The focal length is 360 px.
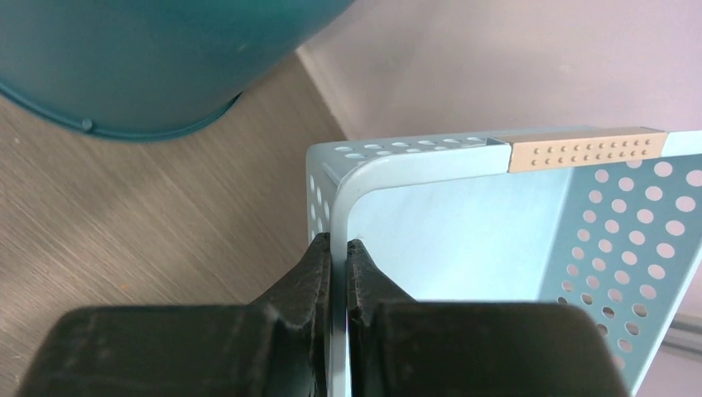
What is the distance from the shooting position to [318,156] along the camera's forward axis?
0.161m

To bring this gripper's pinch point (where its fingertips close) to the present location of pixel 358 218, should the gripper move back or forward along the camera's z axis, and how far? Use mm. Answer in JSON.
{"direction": "forward", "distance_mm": 44}

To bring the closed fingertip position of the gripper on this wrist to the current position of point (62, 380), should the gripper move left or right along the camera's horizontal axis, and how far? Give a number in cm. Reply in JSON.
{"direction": "left", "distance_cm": 2.1}

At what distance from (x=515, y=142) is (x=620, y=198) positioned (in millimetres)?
144

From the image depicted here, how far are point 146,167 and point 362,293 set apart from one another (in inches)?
11.94

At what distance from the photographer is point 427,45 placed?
1.097ft

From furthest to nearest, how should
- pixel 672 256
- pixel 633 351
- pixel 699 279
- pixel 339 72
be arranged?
pixel 339 72 → pixel 699 279 → pixel 633 351 → pixel 672 256

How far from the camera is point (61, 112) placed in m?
0.264

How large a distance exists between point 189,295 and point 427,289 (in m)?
0.237

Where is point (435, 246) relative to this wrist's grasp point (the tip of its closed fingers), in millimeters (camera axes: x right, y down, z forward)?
(59, 10, 76)

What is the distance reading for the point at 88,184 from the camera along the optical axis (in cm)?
29.5

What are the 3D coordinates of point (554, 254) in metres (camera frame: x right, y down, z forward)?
(0.154, 0.038, 0.264)

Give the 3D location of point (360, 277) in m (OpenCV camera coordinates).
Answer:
(0.004, 0.020, 0.098)

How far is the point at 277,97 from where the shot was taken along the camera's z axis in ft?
1.311

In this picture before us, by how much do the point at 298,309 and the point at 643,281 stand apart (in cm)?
23.9

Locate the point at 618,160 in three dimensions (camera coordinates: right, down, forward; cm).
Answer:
(11.2, -1.7, 14.6)

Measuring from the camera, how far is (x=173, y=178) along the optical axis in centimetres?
33.6

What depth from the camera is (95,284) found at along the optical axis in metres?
0.300

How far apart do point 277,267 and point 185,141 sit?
0.166 meters

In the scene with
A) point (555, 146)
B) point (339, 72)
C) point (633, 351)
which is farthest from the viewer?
point (339, 72)

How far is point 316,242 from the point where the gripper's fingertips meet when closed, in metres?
0.020

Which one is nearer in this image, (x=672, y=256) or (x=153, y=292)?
(x=672, y=256)

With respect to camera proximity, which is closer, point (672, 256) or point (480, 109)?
point (672, 256)

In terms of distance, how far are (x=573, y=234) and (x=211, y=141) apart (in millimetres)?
324

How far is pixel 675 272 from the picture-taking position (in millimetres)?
202

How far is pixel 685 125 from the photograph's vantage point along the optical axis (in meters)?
0.247

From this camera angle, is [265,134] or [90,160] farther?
[265,134]
